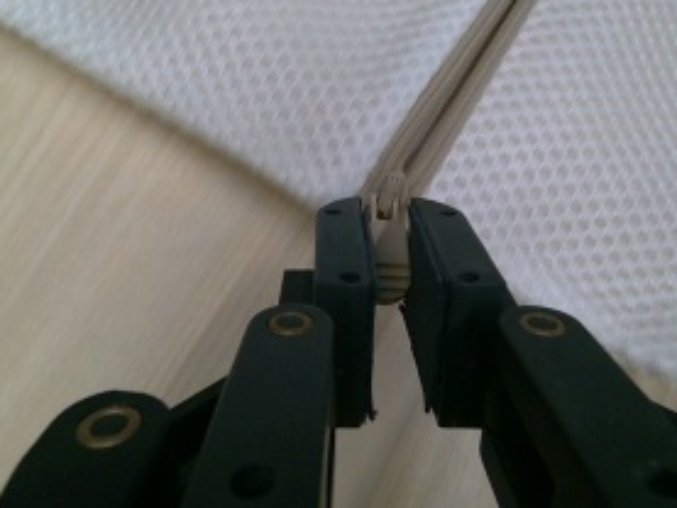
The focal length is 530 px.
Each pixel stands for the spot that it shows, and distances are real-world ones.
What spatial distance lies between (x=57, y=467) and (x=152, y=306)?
7.4 centimetres

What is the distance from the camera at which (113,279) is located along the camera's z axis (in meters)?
0.128

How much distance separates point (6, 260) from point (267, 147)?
68 millimetres

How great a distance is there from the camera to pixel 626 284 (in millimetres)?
130

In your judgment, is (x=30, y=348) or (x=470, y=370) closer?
(x=470, y=370)

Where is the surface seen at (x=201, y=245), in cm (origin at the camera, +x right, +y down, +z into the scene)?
(-3.3, -0.2, 13.0)

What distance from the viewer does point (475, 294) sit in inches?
3.10

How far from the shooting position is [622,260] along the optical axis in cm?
13.1

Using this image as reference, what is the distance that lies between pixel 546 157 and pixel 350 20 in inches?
2.57

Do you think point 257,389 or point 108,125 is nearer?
point 257,389

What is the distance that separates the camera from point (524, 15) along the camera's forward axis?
0.146 metres

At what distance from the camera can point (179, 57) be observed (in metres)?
0.141

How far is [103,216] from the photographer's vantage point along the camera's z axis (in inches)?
5.16

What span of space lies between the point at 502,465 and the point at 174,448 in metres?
0.044

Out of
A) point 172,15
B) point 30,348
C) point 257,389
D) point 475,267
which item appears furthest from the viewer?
point 172,15

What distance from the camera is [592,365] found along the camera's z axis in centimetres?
6.5

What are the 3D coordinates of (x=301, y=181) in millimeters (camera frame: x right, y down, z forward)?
(-9, -18, 134)

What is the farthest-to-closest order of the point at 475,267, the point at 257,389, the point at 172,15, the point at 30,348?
the point at 172,15 → the point at 30,348 → the point at 475,267 → the point at 257,389

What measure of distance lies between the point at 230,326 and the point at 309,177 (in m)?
0.041

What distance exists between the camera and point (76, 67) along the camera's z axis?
0.139 metres

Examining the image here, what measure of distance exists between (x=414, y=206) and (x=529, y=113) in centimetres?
5.7

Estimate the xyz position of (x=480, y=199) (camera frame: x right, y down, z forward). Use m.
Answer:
(0.034, -0.013, 0.126)

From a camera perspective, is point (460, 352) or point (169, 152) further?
point (169, 152)
